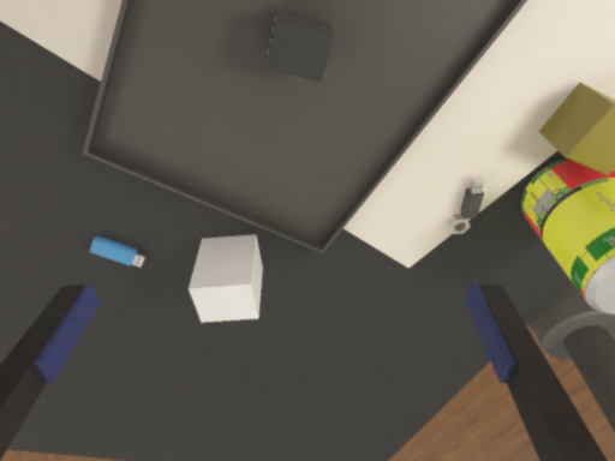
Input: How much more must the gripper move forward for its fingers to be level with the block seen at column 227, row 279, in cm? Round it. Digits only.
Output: 16
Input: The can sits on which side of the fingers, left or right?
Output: right
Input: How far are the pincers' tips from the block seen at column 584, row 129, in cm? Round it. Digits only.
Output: 27
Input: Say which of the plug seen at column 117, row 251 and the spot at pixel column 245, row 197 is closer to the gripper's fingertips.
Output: spot at pixel column 245, row 197
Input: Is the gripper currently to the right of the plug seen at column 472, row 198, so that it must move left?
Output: No.
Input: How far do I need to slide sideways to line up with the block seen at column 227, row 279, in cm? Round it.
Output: 6 to the left
